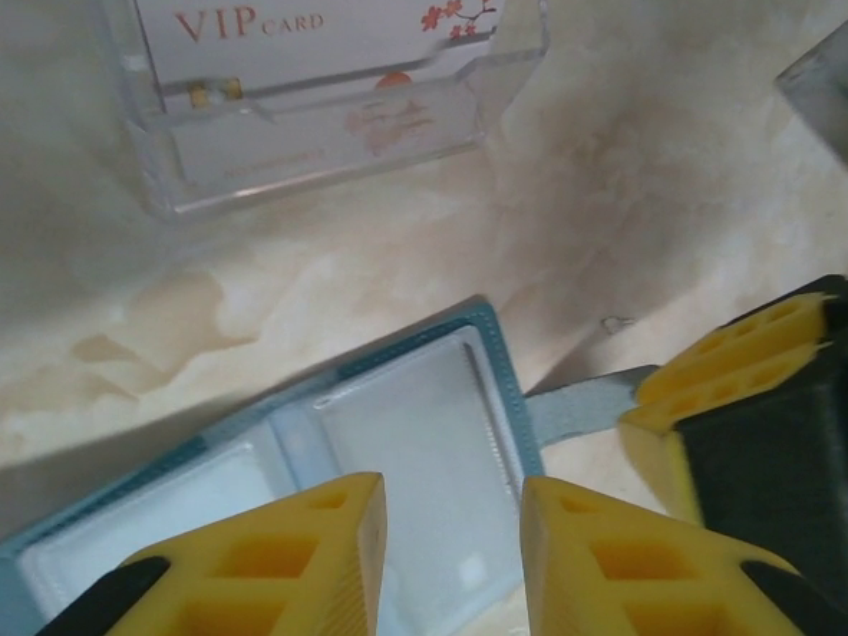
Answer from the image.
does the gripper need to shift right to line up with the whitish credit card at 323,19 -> no
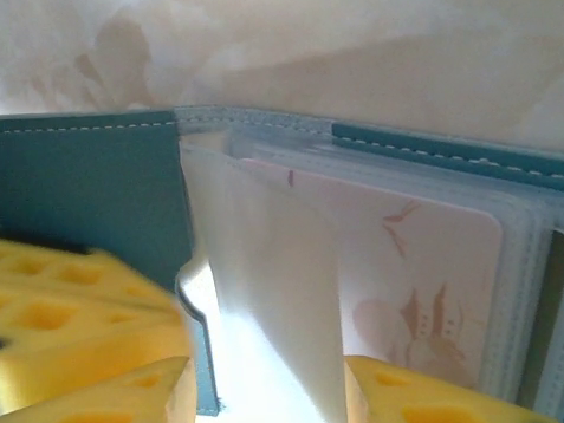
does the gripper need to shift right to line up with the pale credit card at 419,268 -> yes
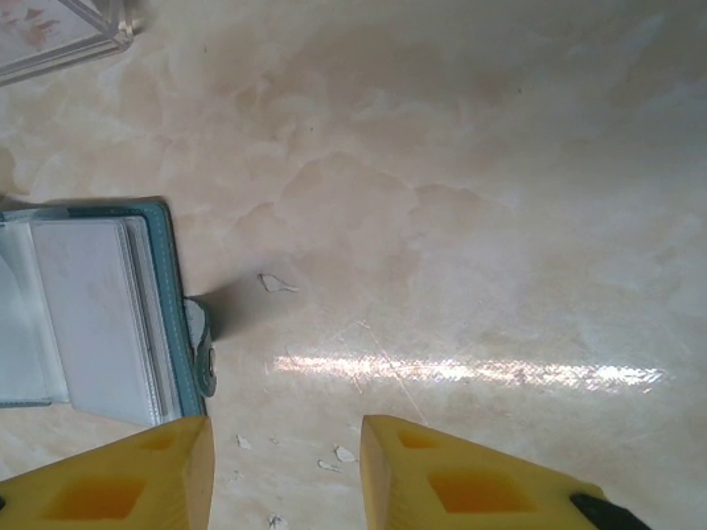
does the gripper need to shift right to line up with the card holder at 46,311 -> no
